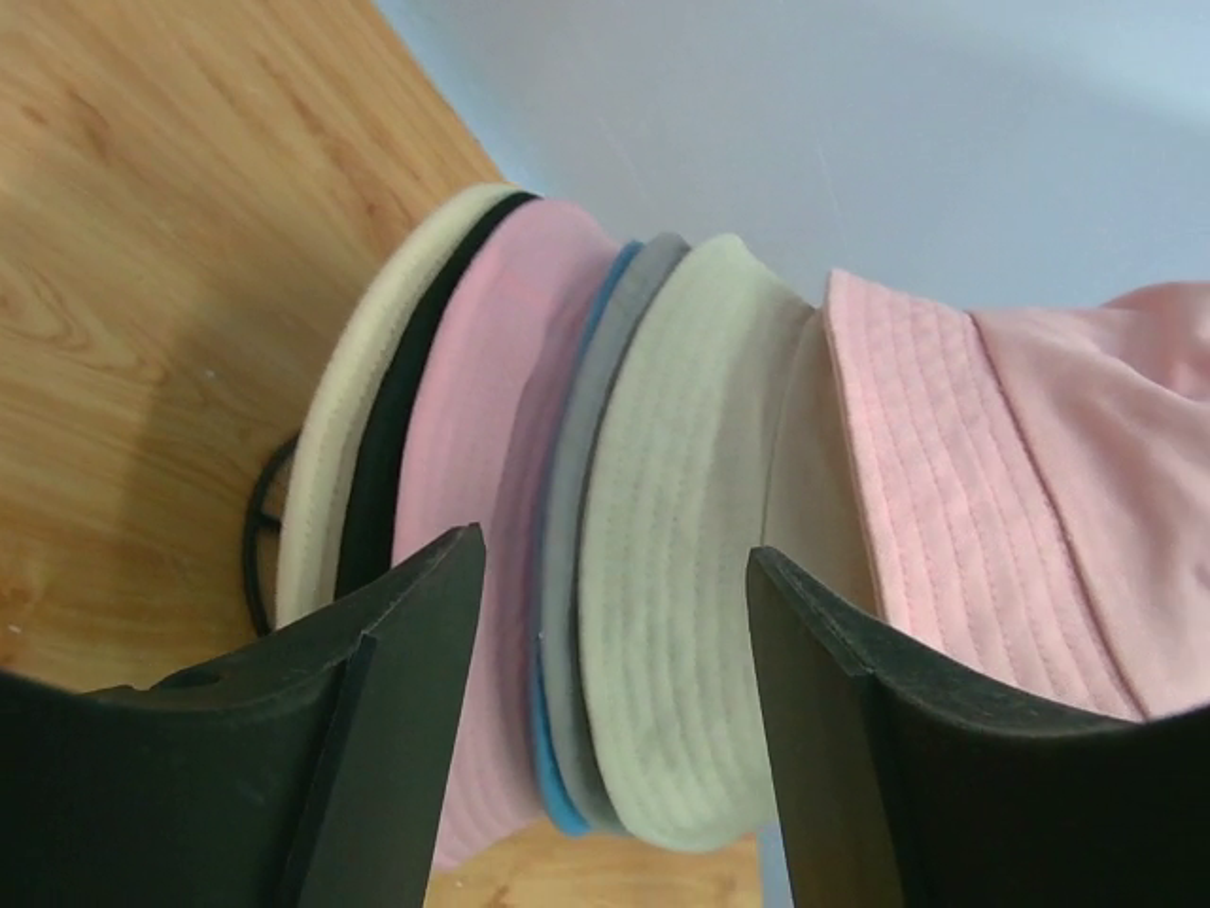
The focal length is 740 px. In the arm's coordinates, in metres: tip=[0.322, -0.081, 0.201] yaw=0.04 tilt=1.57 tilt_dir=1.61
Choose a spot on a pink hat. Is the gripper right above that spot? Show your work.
Pink hat: pixel (501, 360)
Going straight down, the gripper lands at: (32, 693)
Error right in the image: about 0.003 m
Error up in the image: about 0.078 m
Image right, in the arm's axes = (cos(yaw), sin(yaw)) = (cos(0.04), sin(0.04)) = (0.999, 0.040)
Image up, in the arm's axes = (-sin(yaw), cos(yaw)) = (-0.040, 0.999)
Move = error right * image right + error up * image up = 0.003 * (0.999, 0.040) + 0.078 * (-0.040, 0.999) = (0.000, 0.078) m
Target = tip + move = (0.322, -0.081) + (0.000, 0.078) = (0.322, -0.003) m
Length of the move = sqrt(0.000^2 + 0.078^2) = 0.078 m
Lined up (within 0.02 m)? 0.078 >= 0.02, so no
